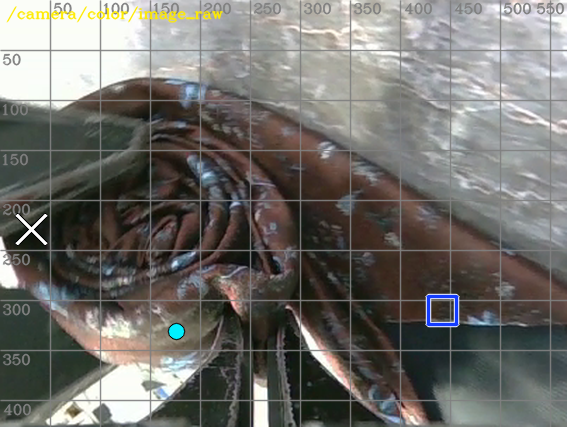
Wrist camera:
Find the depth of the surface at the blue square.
Around 0.114 m.

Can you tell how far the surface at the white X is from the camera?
I'd estimate 0.132 m.

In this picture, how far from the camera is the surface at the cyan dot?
Somewhere near 0.124 m.

